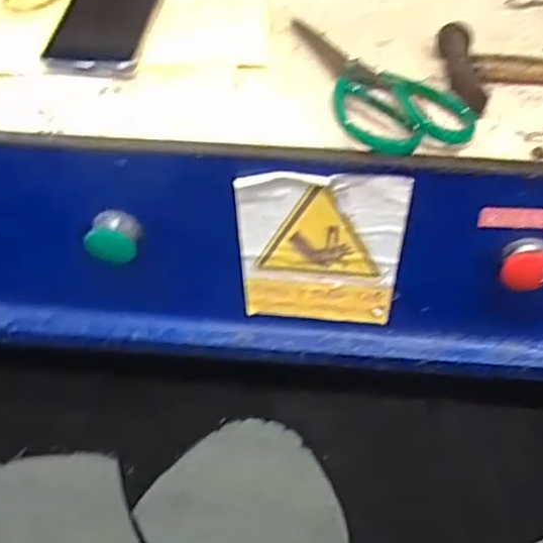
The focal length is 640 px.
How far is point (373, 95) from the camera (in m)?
0.49
